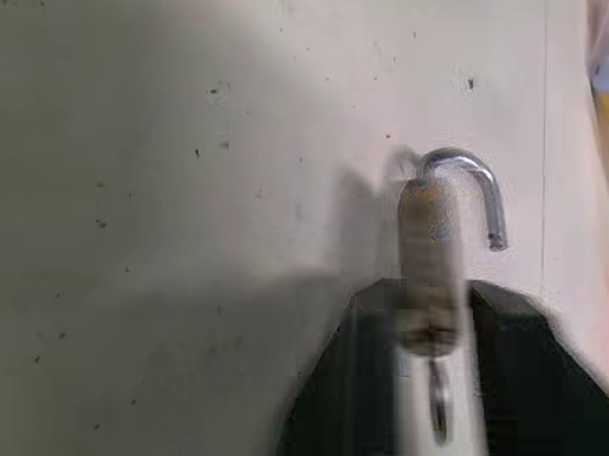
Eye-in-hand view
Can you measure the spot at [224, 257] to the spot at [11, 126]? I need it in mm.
Approx. 34 millimetres.
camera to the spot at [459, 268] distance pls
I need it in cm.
Approx. 9.9 centimetres.
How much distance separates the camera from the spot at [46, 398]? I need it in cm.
Approx. 6.5 centimetres.
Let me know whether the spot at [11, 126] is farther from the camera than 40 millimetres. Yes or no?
Yes.
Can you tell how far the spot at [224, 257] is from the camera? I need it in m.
Approx. 0.086 metres.
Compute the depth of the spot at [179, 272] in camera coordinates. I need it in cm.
Approx. 7.9 centimetres.
